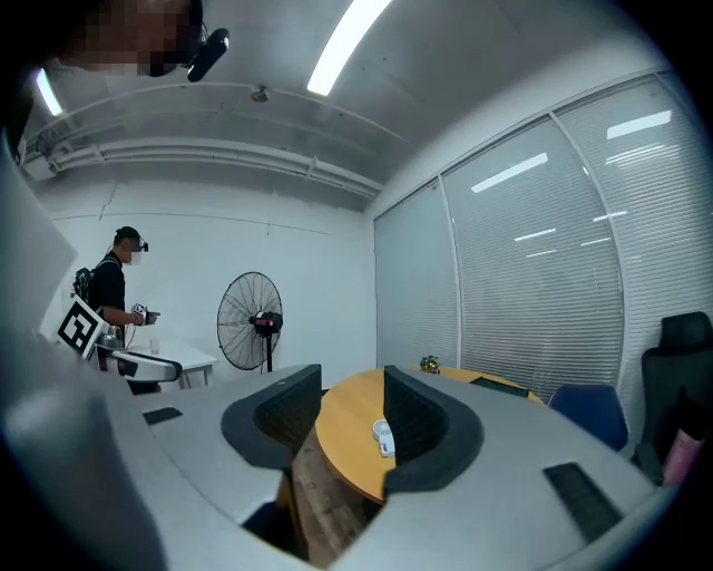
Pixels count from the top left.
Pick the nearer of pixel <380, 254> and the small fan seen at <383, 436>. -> the small fan seen at <383, 436>
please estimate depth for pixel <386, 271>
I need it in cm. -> 218.9 centimeters
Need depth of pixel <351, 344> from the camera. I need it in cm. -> 222.9 centimeters
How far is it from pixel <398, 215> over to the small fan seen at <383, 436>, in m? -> 2.156 meters
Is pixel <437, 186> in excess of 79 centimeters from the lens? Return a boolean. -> true
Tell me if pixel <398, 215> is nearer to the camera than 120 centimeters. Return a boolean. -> false
